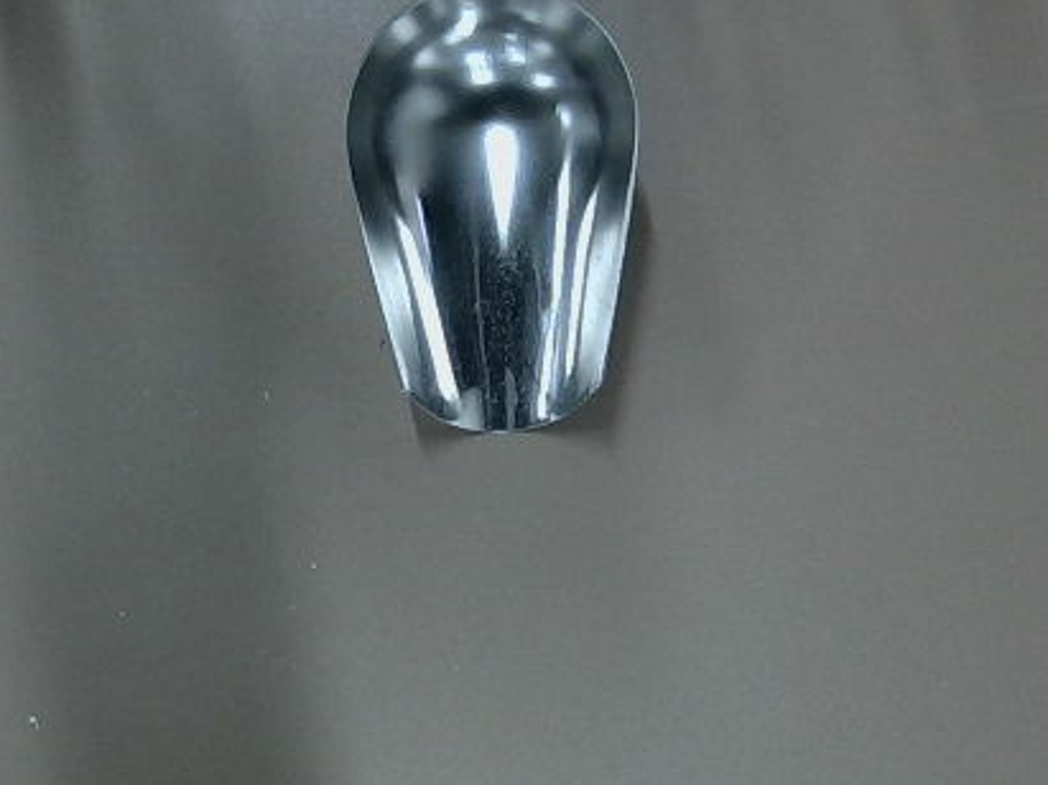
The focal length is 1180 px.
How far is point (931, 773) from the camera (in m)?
0.40
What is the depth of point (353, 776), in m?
0.41
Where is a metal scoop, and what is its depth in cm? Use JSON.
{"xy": [495, 118], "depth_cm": 39.1}
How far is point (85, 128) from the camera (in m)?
0.44
